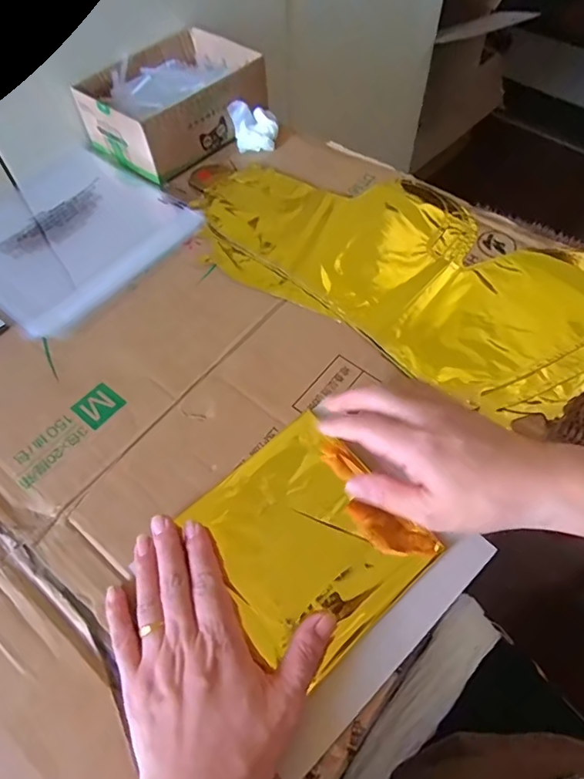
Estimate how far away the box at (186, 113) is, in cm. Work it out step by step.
Endpoints: (94, 147), (264, 59)
True span ≈ 22.3 cm
Apparent span = √((264 - 94)² + (147 - 59)²) = 191 px
Focal length ≈ 490 px
Distance from the camera = focal length × true span / apparent span = 490 × 22.3 / 191 = 57.2 cm
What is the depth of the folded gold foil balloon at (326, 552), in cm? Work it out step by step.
Endpoints: (228, 475), (374, 624)
True span ≈ 14.5 cm
Apparent span = √((374 - 228)² + (624 - 475)²) = 209 px
Distance from the camera = focal length × true span / apparent span = 490 × 14.5 / 209 = 34.0 cm
